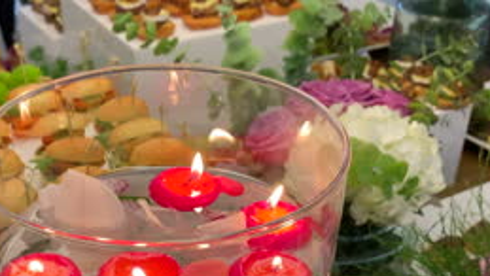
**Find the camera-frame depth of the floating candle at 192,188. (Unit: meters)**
0.706 m or so.

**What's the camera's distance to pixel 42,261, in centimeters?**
I'd estimate 61.5 cm.

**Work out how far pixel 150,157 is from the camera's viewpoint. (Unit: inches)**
Around 29.1 in.

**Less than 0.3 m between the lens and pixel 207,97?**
No

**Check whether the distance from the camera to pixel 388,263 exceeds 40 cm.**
Yes

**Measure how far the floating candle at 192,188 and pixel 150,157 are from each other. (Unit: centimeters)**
~4.6 cm

